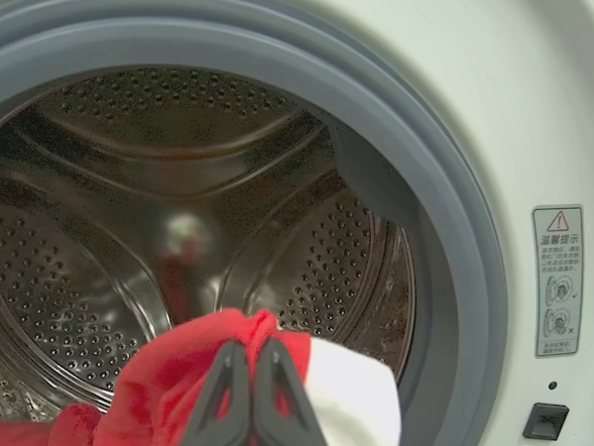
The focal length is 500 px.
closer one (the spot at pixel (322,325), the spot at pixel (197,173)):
The spot at pixel (197,173)
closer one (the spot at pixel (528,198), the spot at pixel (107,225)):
The spot at pixel (528,198)
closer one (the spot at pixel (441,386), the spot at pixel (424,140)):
The spot at pixel (424,140)
